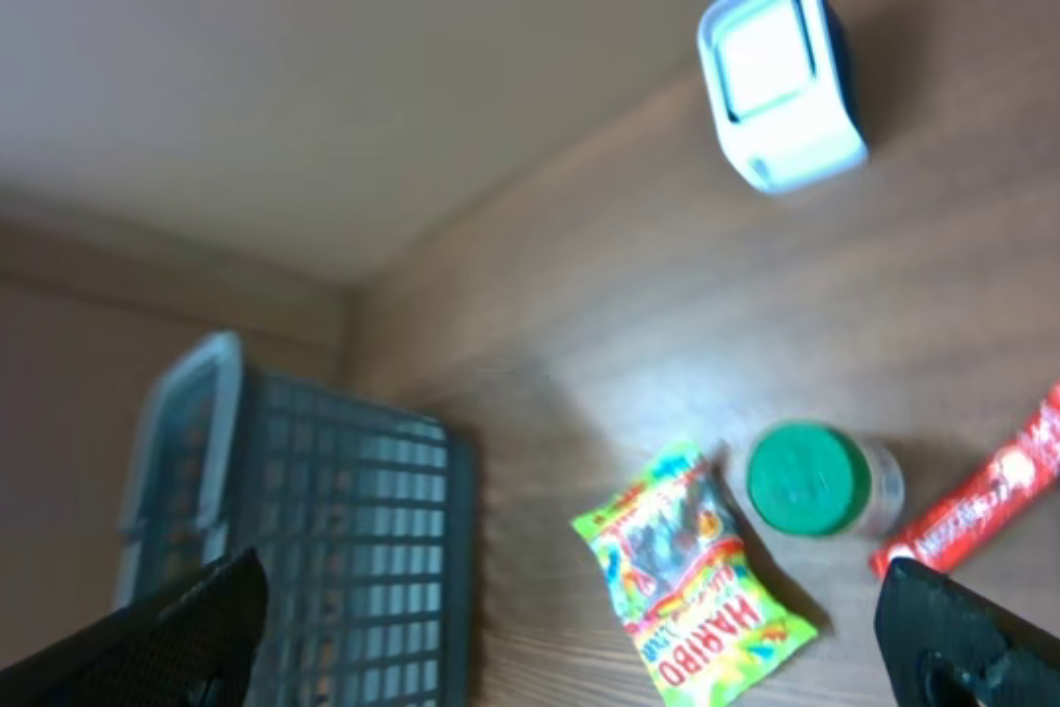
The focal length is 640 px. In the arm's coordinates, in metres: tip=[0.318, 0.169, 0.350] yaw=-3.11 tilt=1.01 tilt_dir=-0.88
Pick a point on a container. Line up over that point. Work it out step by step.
Container: pixel (823, 474)
Going straight down, the gripper lands at: (1041, 560)
Error right in the picture ≈ -0.079 m
Error up in the picture ≈ 0.046 m
Picture right, in the arm's axes = (cos(yaw), sin(yaw)) = (cos(-3.11), sin(-3.11)) = (-1.000, -0.032)
Picture up, in the arm's axes = (-sin(yaw), cos(yaw)) = (0.032, -1.000)
Move = error right × picture right + error up × picture up = -0.079 × (-1.000, -0.032) + 0.046 × (0.032, -1.000) = (0.080, -0.043) m
Target = tip + move = (0.318, 0.169) + (0.080, -0.043) = (0.398, 0.126) m
Distance to move = √(0.080² + (-0.043)²) = 0.091 m
Lined up to begin with (within 0.02 m)? 0.091 ≥ 0.02, so no
